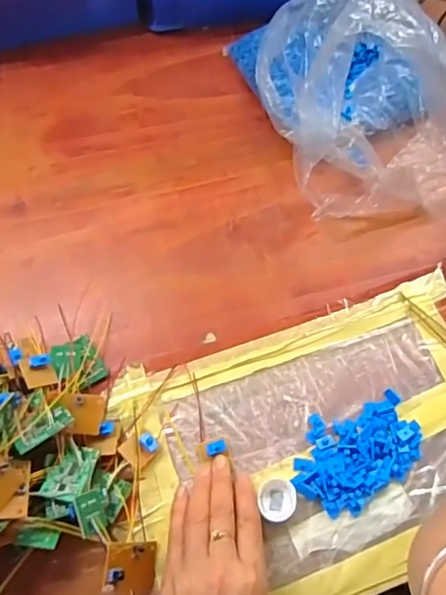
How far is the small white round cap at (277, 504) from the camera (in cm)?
42.6
